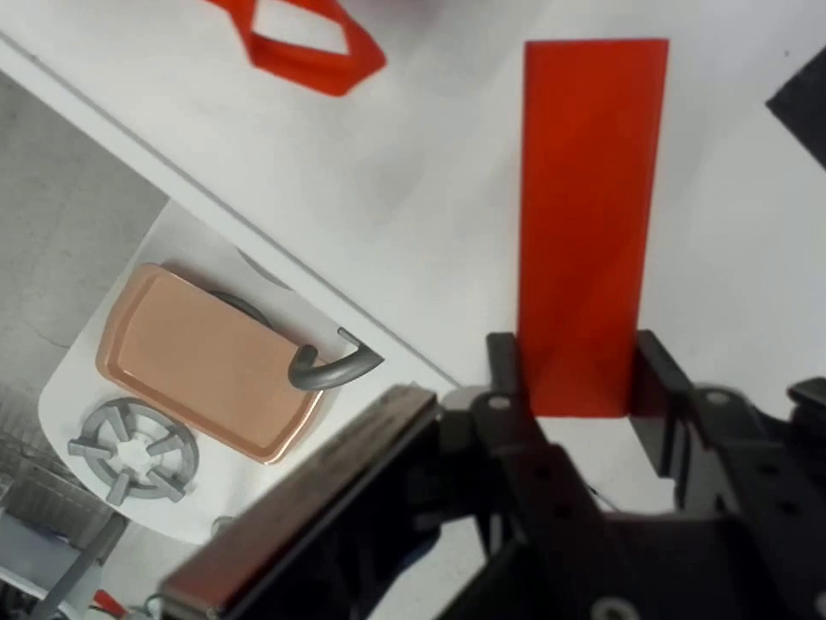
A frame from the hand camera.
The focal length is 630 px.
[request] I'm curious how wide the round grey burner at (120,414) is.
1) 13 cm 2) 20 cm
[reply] 1) 13 cm
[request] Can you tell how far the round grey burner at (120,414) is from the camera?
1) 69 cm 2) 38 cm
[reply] 1) 69 cm
